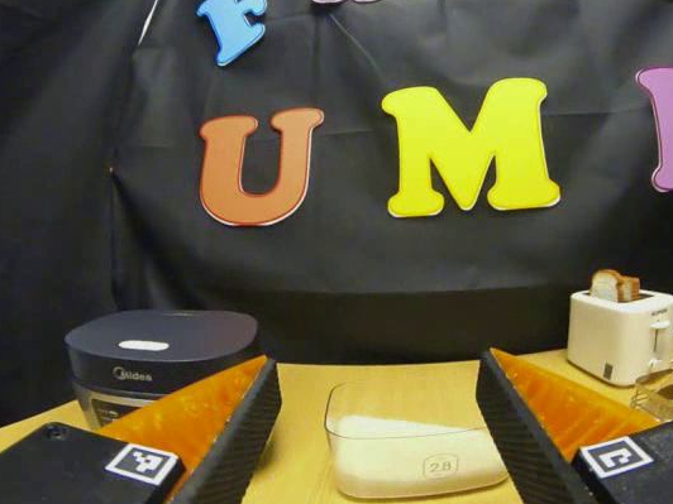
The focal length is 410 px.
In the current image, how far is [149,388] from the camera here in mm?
326

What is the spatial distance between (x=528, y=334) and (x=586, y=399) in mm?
706

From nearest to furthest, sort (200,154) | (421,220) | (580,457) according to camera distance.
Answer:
(580,457) → (421,220) → (200,154)

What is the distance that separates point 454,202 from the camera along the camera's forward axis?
28.45 inches

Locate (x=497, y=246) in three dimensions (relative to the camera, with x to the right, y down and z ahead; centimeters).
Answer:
(29.7, -0.4, 70.0)

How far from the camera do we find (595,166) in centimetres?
61.3

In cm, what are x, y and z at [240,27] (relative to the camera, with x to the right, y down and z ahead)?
(-28.0, -67.0, 90.0)

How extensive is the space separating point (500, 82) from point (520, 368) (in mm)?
720

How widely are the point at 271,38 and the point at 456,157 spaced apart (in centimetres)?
59.4

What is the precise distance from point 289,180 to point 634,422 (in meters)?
0.813

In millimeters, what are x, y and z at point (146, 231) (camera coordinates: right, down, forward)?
(-486, -42, 942)

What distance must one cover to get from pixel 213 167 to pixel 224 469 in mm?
902

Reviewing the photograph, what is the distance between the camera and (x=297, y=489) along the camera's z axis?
0.371 meters

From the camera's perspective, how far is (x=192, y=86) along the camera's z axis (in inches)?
37.47

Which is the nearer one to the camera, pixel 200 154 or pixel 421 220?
pixel 421 220

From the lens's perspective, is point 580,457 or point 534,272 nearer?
point 580,457

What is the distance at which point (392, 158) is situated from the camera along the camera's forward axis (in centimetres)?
76.2

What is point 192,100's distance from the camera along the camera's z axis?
0.948m

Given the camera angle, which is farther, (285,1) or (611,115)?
(285,1)

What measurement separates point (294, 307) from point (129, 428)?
0.735 meters

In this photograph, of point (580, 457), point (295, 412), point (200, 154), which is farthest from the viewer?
point (200, 154)

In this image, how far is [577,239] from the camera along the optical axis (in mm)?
643

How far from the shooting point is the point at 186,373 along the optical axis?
343 mm
